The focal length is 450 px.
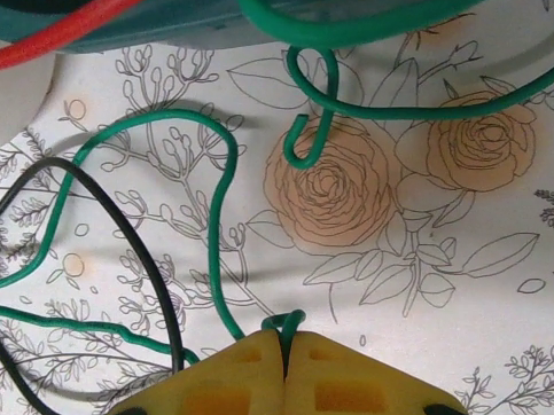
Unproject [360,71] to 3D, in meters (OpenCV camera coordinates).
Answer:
(0.023, -0.037, 0.121)

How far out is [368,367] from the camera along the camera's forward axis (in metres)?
0.076

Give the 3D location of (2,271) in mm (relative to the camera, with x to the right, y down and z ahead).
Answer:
(-105, 24, 171)

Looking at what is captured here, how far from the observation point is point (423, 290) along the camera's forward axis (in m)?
0.125

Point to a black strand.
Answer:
(137, 241)

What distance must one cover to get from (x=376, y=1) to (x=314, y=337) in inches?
2.37

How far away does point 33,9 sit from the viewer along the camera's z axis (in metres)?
0.077

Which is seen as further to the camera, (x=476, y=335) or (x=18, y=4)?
(x=476, y=335)

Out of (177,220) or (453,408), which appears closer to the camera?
(453,408)

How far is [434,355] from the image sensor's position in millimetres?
127

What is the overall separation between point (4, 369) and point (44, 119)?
0.101 m

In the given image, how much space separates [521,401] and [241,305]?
0.083 m

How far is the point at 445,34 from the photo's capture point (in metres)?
0.113

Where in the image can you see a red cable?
[80,21]

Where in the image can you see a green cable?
[218, 198]

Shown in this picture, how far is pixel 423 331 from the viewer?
0.127 metres

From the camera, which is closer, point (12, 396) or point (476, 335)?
point (476, 335)

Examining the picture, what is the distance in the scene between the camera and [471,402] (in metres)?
0.126

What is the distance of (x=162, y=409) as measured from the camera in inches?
2.57

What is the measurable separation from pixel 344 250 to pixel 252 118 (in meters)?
0.047
